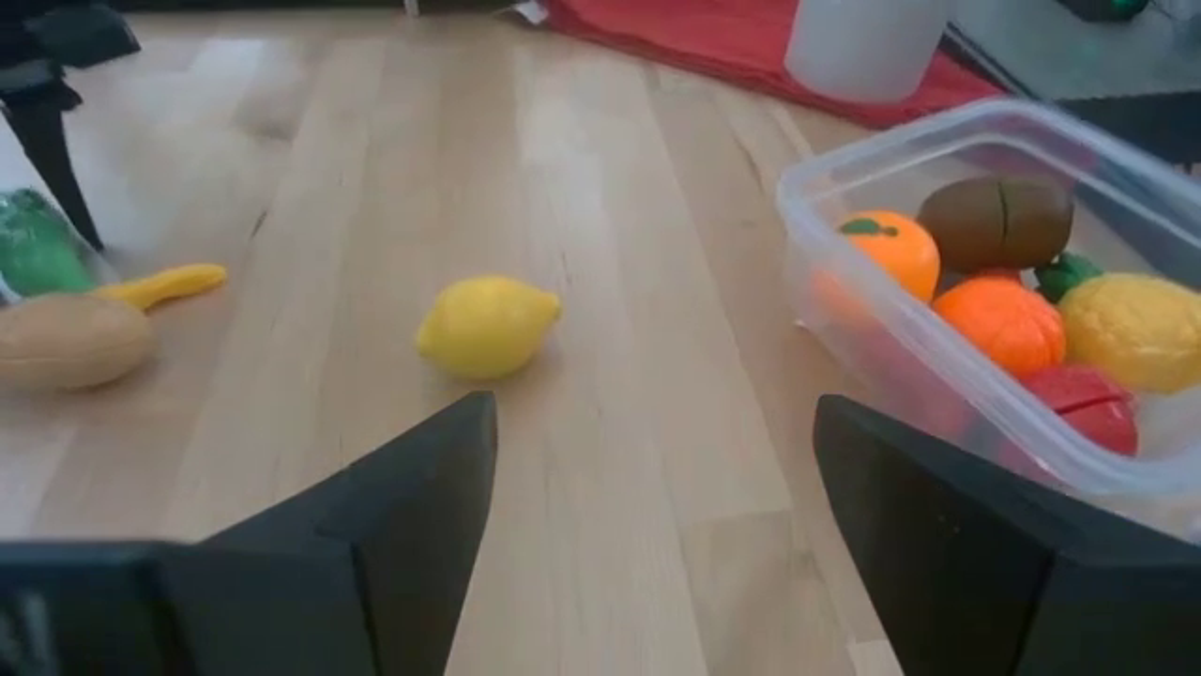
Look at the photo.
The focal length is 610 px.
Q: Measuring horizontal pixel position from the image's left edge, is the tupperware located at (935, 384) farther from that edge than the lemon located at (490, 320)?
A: Yes.
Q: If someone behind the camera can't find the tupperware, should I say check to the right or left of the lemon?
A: Right.
